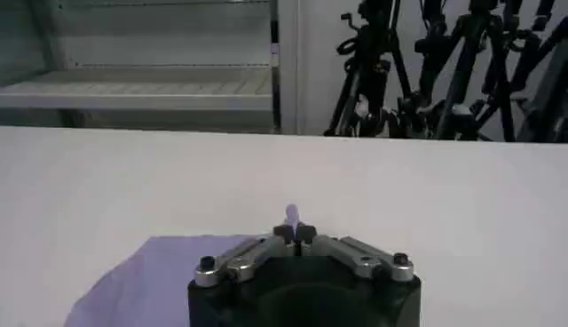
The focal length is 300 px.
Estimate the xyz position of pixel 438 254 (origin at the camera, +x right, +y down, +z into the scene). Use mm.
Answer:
(106, 59, 204)

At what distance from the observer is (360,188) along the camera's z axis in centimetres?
27.5

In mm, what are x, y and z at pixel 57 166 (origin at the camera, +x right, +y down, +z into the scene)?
(-259, -3, 327)

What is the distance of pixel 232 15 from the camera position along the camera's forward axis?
1.006m

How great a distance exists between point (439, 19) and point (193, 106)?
26.10 inches

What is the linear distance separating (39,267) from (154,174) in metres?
0.126

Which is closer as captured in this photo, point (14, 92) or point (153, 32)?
point (14, 92)

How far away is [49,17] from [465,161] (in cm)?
141.8

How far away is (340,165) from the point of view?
1.033 feet

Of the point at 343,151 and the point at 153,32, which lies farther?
the point at 153,32

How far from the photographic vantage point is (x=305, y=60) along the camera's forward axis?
3.688 feet

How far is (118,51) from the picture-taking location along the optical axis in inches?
43.71

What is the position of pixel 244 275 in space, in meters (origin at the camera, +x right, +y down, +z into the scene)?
(-0.020, 0.049, 0.134)

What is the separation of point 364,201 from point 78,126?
136.1 centimetres

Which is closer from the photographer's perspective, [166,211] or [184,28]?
[166,211]

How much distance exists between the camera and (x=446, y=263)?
196 mm

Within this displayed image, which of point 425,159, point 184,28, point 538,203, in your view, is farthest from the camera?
point 184,28

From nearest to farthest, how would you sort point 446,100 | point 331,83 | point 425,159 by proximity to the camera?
1. point 425,159
2. point 446,100
3. point 331,83

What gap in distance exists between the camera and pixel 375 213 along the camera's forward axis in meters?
0.243

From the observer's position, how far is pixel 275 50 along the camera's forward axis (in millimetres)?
602

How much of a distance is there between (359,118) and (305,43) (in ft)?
1.535

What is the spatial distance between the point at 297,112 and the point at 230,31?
1.291 feet

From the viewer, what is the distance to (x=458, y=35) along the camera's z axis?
76.8cm
